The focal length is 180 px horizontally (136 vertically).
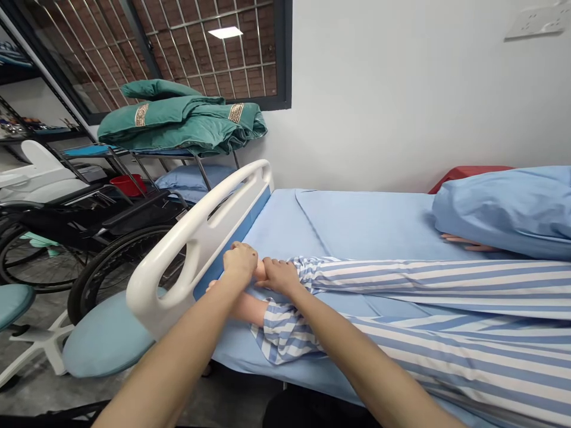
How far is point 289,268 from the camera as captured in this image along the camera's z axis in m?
0.47

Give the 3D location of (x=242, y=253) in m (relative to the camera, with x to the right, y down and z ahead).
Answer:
(-0.093, 0.113, 0.386)

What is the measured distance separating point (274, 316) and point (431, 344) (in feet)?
0.86

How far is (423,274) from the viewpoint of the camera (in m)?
0.47

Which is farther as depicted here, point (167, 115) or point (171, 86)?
point (171, 86)

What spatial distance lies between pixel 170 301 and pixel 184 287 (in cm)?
5.0

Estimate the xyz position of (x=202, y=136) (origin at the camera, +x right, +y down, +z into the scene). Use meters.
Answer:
(-0.389, -0.475, 0.818)

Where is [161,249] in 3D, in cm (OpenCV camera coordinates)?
(-22.9, 8.6, 31.6)

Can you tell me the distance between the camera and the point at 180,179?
132.4 cm

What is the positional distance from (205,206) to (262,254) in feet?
0.94

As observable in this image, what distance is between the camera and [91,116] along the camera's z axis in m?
1.43

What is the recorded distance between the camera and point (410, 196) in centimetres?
95.5

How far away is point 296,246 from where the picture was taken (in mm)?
633

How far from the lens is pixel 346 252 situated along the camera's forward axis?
616 mm

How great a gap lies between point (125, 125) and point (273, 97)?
0.87 metres

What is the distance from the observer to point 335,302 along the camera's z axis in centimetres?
47.9

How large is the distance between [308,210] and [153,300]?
0.67 m

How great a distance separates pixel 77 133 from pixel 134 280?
2352mm

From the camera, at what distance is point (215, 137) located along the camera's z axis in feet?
2.82
